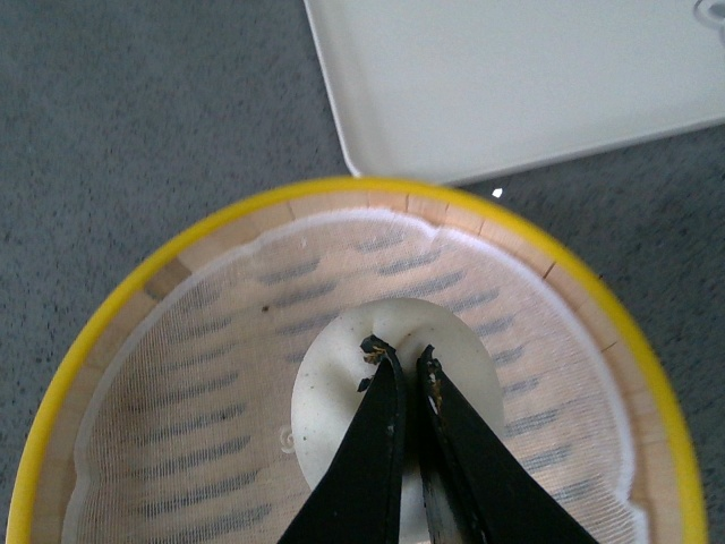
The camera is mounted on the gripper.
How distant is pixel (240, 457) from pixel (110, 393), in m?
0.059
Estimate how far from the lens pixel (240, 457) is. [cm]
18.4
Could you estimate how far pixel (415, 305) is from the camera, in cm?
10.6
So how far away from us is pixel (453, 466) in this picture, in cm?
6.7
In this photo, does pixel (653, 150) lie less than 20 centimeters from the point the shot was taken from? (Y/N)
N
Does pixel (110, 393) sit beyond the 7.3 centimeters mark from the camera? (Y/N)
Y
